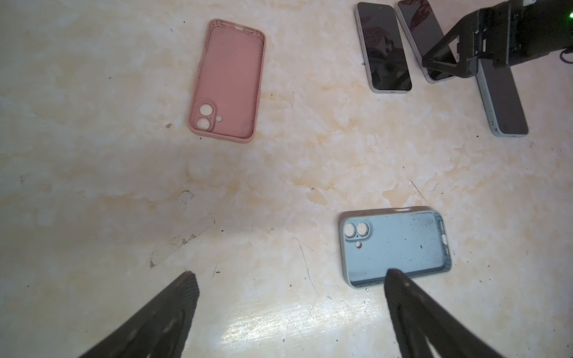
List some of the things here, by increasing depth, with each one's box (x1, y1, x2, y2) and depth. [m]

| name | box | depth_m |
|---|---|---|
| pink phone case | [188, 19, 266, 143] | 0.241 |
| light blue phone case | [339, 207, 451, 289] | 0.258 |
| black smartphone | [355, 2, 412, 93] | 0.306 |
| black smartphone | [476, 59, 529, 137] | 0.338 |
| black smartphone | [396, 0, 456, 83] | 0.341 |

